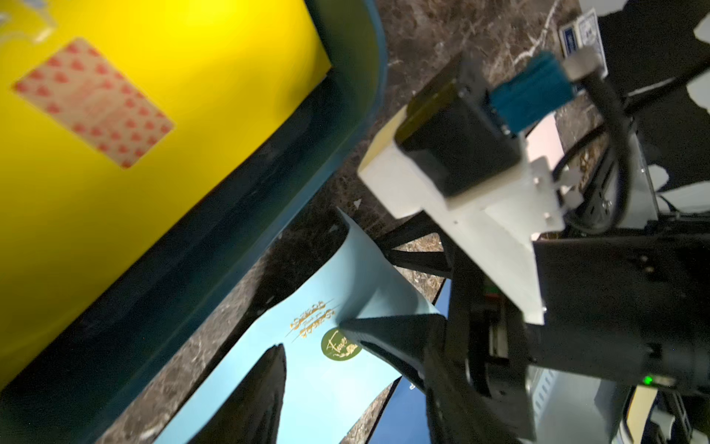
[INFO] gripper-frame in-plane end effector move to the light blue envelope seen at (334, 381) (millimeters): 11 left; 104 down
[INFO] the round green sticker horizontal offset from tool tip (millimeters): 8 left
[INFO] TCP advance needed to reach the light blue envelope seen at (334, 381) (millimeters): 54
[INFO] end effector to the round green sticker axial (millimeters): 61
